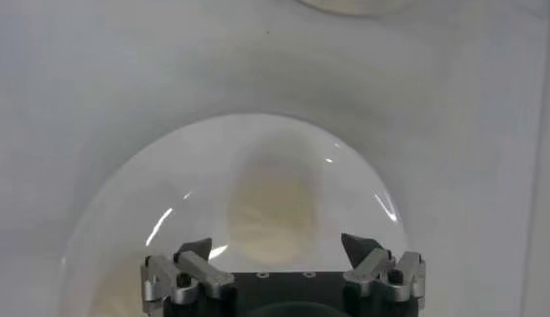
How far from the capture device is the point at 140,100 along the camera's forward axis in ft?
0.89

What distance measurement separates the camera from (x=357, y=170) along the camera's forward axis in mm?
318

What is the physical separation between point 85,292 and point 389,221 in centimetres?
28.4

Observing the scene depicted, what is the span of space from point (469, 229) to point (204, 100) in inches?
13.23

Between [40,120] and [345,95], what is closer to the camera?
[40,120]

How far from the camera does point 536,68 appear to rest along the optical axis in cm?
42.4

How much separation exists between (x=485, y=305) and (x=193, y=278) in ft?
1.28

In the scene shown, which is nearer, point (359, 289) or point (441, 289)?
point (359, 289)

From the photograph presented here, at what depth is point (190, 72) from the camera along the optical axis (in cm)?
28.7

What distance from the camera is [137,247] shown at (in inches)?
10.27

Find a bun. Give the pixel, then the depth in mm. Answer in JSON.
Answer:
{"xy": [276, 203], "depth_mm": 302}

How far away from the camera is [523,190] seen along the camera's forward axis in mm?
411

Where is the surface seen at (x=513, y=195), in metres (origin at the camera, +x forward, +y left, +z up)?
(0.405, -0.297, -0.046)

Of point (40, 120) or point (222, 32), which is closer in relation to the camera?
point (40, 120)

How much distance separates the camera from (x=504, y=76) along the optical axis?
16.03 inches

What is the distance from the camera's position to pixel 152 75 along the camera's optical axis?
276 mm

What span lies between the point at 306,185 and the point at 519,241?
302mm

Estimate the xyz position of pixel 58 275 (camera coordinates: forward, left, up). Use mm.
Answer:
(245, 172, -93)
